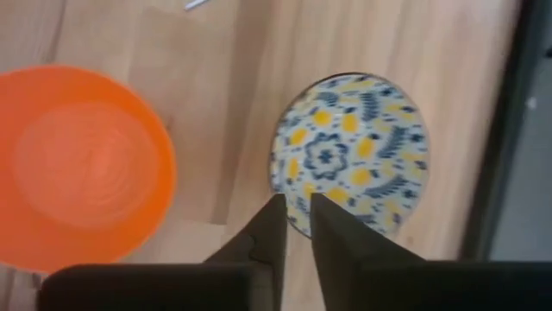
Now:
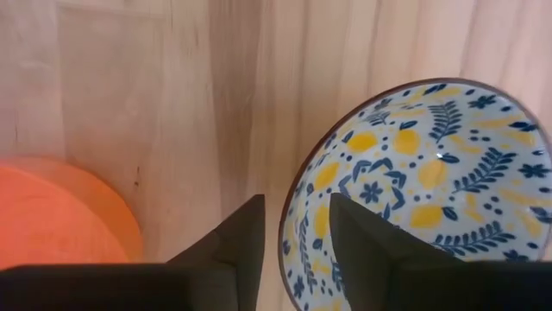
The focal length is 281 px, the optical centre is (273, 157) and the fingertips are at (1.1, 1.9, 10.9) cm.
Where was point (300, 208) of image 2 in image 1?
[282, 151]
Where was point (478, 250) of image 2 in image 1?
[389, 193]
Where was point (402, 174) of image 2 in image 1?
[345, 146]
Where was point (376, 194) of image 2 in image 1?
[328, 158]
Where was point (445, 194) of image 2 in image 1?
[371, 161]
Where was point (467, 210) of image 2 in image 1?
[383, 170]
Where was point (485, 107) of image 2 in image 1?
[388, 95]
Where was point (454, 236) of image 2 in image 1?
[376, 187]
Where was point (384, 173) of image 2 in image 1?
[334, 144]
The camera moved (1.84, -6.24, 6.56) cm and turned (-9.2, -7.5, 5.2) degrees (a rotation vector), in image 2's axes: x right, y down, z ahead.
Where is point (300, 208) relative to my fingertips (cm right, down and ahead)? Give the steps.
In image 1: (282, 151)
Lens distortion: small
With the camera's turn undone = (282, 151) rotated by (9.2, 7.5, -5.2) degrees = (317, 102)
Shift in y = 102 − 208 = -106 px
Pixels from centre = 102 − 157 = -55 px
Depth = (focal length × move down − pixels from centre × move ahead) ÷ shift = (281 × (-6.24) − (-55) × 6.56) ÷ (-106) = (-1753.44 − (-360.8)) ÷ (-106) = -1392.64 ÷ (-106) = 13.1 cm
Right of the camera = (x − centre x) × depth ÷ focal length = (300 − 273) × 13.1 ÷ 281 = 1.3 cm
Down from the camera = (y − centre y) × depth ÷ focal length = (208 − 157) × 13.1 ÷ 281 = 2.4 cm
Offset = (right, down, depth) − fingertips = (1.3, 2.4, 13.1) − (1.1, 1.9, 10.9) = (0.2, 0.5, 2.2) cm
Between the fingers? no
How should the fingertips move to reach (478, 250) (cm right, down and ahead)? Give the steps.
In image 1: (389, 193)
Lens distortion: small
With the camera's turn undone = (389, 193) rotated by (9.2, 7.5, -5.2) degrees = (435, 136)
Shift in y = 136 − 250 = -114 px
Pixels from centre = 136 − 157 = -21 px
Depth = (focal length × move down − pixels from centre × move ahead) ÷ shift = (281 × (-6.24) − (-21) × 6.56) ÷ (-114) = (-1753.44 − (-137.76)) ÷ (-114) = -1615.68 ÷ (-114) = 14.2 cm
Right of the camera = (x − centre x) × depth ÷ focal length = (478 − 273) × 14.2 ÷ 281 = 10.4 cm
Down from the camera = (y − centre y) × depth ÷ focal length = (250 − 157) × 14.2 ÷ 281 = 4.7 cm
Offset = (right, down, depth) − fingertips = (10.4, 4.7, 14.2) − (1.1, 1.9, 10.9) = (9.3, 2.8, 3.3) cm
Between the fingers? no
